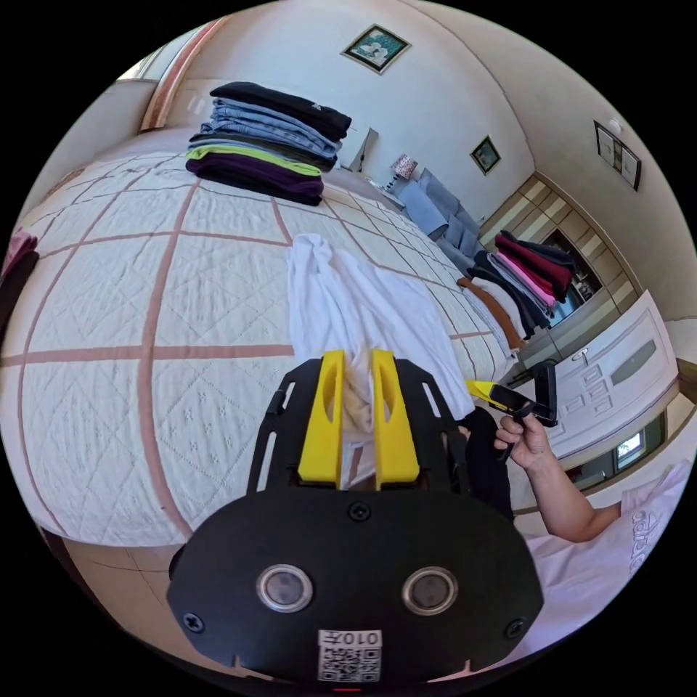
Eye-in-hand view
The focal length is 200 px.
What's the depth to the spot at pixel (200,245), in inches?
8.0 in.

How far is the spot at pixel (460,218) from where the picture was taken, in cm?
238.0 cm.

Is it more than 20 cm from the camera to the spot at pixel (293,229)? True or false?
True.

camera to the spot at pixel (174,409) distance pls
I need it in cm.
11.8 cm.

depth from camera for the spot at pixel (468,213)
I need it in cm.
243.9 cm.

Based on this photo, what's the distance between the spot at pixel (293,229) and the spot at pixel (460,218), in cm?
324.8 cm.

